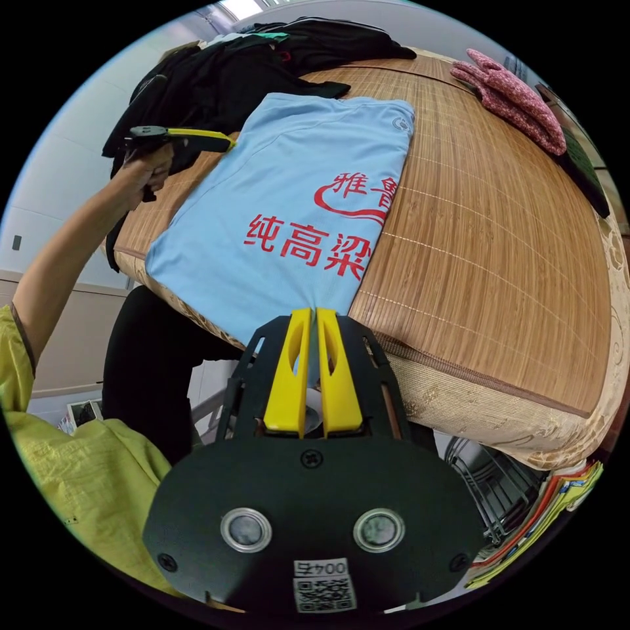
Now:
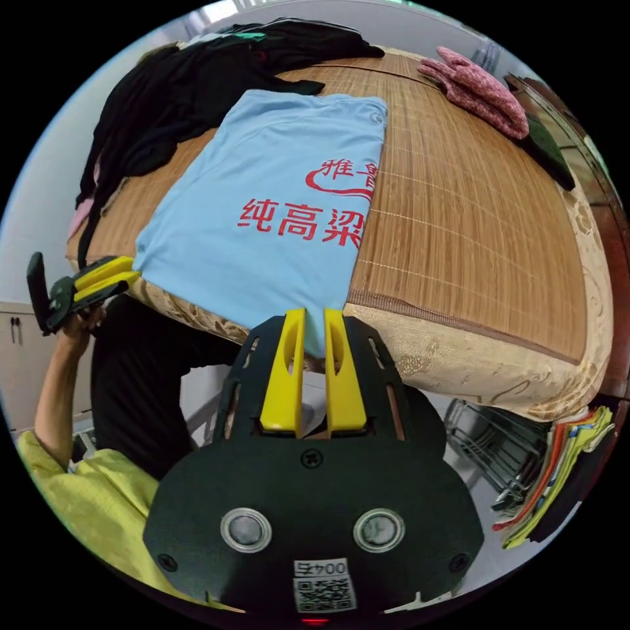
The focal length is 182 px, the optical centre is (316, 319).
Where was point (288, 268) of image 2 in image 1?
[286, 294]
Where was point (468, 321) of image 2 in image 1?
[476, 372]
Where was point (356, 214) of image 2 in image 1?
[361, 241]
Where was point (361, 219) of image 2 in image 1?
[366, 246]
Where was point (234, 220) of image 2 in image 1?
[241, 236]
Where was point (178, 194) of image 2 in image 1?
[194, 202]
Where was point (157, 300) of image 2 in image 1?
[172, 300]
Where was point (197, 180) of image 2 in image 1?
[212, 189]
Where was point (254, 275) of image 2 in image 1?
[254, 296]
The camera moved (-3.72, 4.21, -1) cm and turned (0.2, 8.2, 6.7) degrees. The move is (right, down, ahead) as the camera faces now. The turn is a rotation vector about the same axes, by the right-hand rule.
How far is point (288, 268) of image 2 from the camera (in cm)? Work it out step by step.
In image 1: (286, 294)
Lens distortion: small
With the camera's turn undone = (286, 294) rotated by (-0.2, -8.2, -6.7) degrees = (256, 299)
Disparity in x = 256 − 288 = -32 px
Pixels from centre = 256 − 316 = -60 px
Depth = (focal length × move right − pixels from centre × move ahead) / disparity = (182 × (-3.72) − (-60) × (-1)) / (-32) = (-677.04 − 60) / (-32) = -737.04 / (-32) = 23.0 cm
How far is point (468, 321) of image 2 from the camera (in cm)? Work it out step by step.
In image 1: (476, 372)
Lens distortion: too large to triangulate
Estimated depth ≈ 21.1 cm
